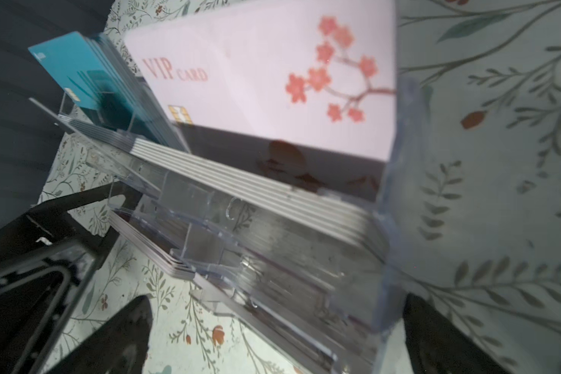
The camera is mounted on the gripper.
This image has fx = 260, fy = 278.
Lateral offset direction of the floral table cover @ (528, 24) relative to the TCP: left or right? right
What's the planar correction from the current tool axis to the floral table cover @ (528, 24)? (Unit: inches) 4.6 in right / 3.5 in up
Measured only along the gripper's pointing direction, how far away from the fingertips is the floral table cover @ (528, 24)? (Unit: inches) approx. 2.7 in
